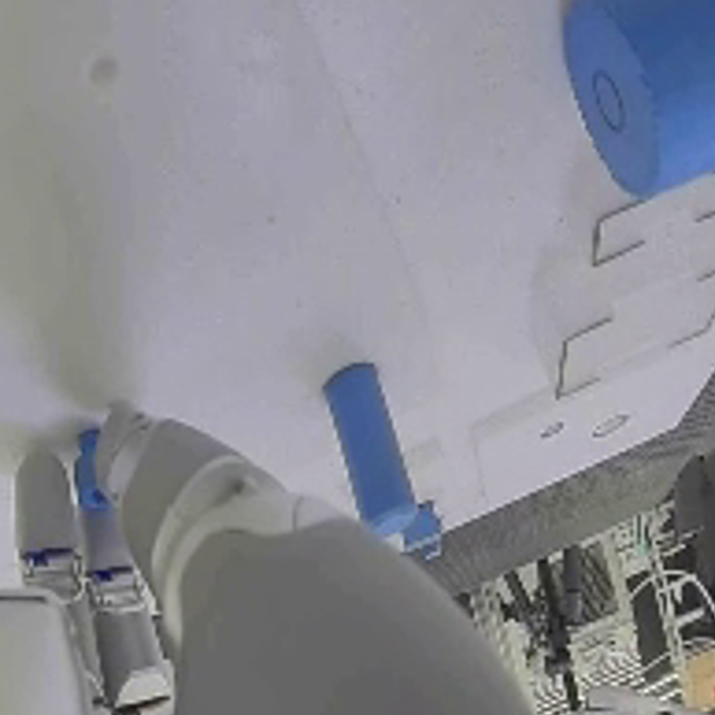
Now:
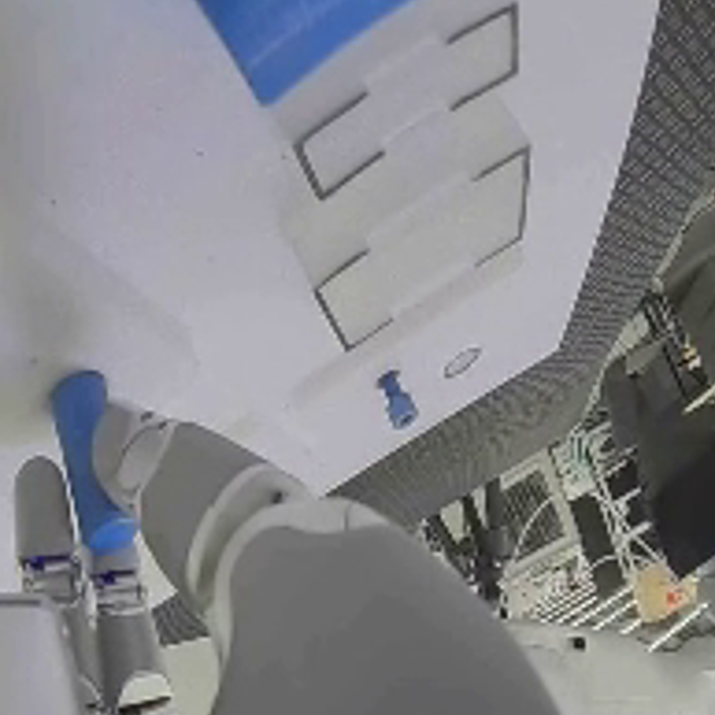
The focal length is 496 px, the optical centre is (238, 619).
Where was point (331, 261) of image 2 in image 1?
[584, 319]
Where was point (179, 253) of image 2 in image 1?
[465, 278]
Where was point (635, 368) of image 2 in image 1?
[702, 452]
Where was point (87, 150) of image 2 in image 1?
[445, 160]
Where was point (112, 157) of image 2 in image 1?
[459, 175]
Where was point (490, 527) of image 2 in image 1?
[566, 592]
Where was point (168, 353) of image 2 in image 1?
[415, 366]
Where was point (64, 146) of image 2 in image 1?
[432, 149]
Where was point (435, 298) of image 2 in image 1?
[615, 367]
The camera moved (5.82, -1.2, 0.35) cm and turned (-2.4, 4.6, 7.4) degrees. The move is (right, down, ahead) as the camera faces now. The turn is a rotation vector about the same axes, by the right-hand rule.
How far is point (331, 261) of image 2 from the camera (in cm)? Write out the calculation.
Match in image 1: (584, 319)
Lens distortion: too large to triangulate
Depth by eye: about 11.7 cm
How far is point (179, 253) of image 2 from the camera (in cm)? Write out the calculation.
Match in image 1: (465, 278)
Lens distortion: too large to triangulate
Depth by eye: about 11.5 cm
